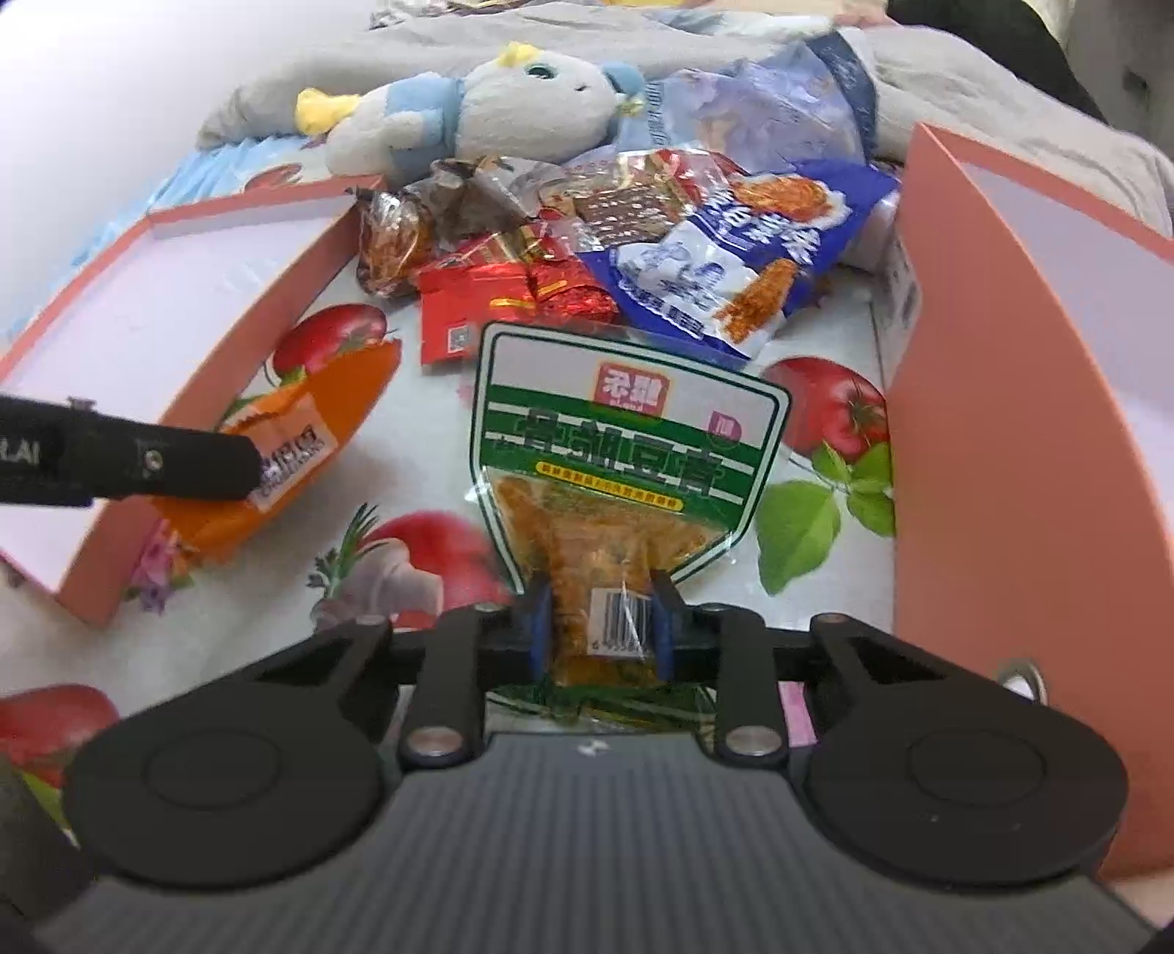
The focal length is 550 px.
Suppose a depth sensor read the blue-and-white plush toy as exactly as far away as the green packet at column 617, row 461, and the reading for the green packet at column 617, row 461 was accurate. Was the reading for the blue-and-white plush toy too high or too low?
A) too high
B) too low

B

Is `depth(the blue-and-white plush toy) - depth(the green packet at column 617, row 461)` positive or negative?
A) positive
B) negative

A

